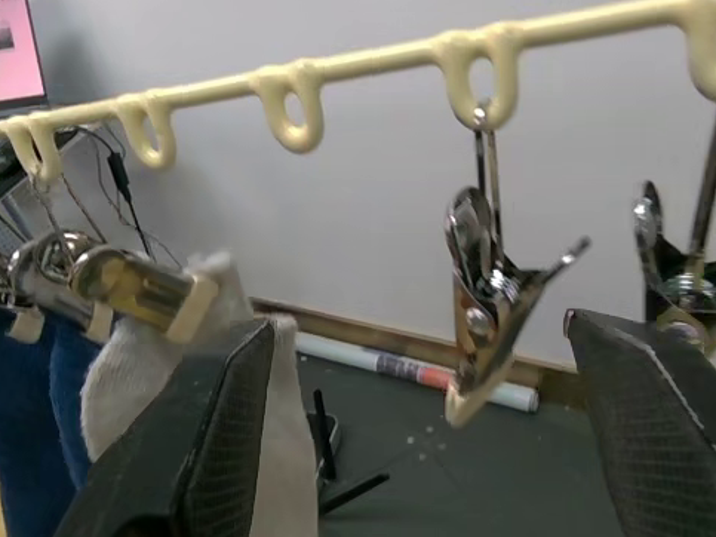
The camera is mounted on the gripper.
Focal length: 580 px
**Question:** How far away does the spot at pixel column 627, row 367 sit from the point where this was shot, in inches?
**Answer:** Approximately 3.2 in.

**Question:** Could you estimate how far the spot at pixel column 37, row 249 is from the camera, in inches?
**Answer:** Close to 6.2 in.

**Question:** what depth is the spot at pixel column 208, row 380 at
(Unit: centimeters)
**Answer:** Estimated at 7.6 cm.

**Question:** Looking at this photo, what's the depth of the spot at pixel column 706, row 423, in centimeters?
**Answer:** Maybe 6.4 cm.

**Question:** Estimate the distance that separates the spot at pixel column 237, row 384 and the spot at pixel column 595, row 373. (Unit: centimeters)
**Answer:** The distance is about 5.7 cm.

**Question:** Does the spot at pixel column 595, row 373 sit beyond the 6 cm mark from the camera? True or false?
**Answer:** true

